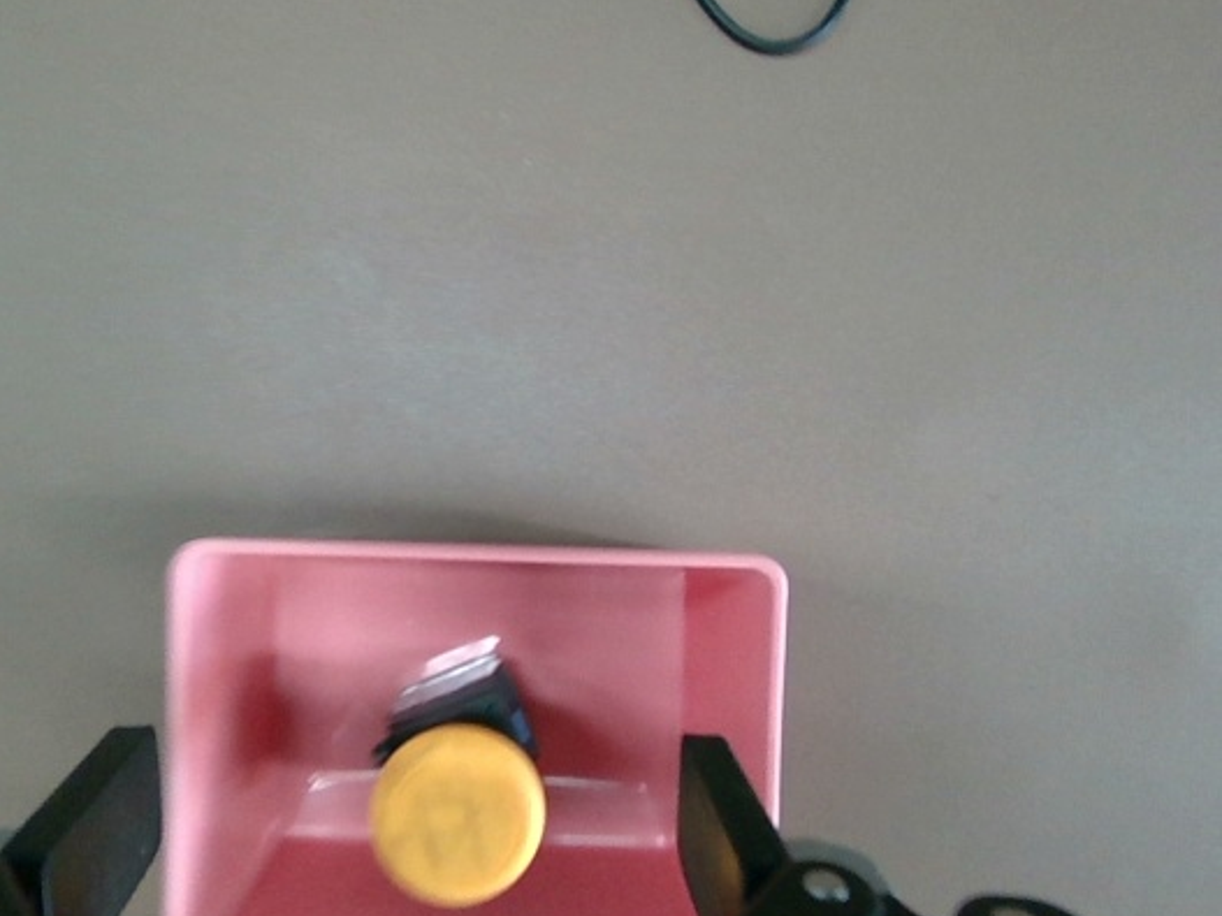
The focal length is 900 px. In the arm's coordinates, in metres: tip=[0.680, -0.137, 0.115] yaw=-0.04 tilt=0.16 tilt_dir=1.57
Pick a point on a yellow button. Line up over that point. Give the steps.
Yellow button: at (460, 810)
Going straight down, the gripper lands at: (450, 639)
Error right in the image ≈ 0.005 m
Error up in the image ≈ -0.022 m
Image right, in the arm's axes = (cos(yaw), sin(yaw)) = (cos(-0.04), sin(-0.04)) = (0.999, -0.040)
Image up, in the arm's axes = (-sin(yaw), cos(yaw)) = (0.040, 0.999)
Move = error right × image right + error up × image up = 0.005 × (0.999, -0.040) + (-0.022) × (0.040, 0.999) = (0.004, -0.022) m
Target = tip + move = (0.680, -0.137) + (0.004, -0.022) = (0.684, -0.159) m
Distance to move = √(0.004² + (-0.022)²) = 0.022 m
Lined up to begin with (within 0.02 m)? 0.022 ≥ 0.02, so no
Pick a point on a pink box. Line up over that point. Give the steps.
Pink box: at (736, 638)
Going straight down, the gripper lands at: (450, 639)
Error right in the image ≈ 0.076 m
Error up in the image ≈ 0.007 m
Image right, in the arm's axes = (cos(yaw), sin(yaw)) = (cos(-0.04), sin(-0.04)) = (0.999, -0.040)
Image up, in the arm's axes = (-sin(yaw), cos(yaw)) = (0.040, 0.999)
Move = error right × image right + error up × image up = 0.076 × (0.999, -0.040) + 0.007 × (0.040, 0.999) = (0.076, 0.004) m
Target = tip + move = (0.680, -0.137) + (0.076, 0.004) = (0.756, -0.133) m
Distance to move = √(0.076² + 0.004²) = 0.076 m
Lined up to begin with (within 0.02 m)? 0.076 ≥ 0.02, so no
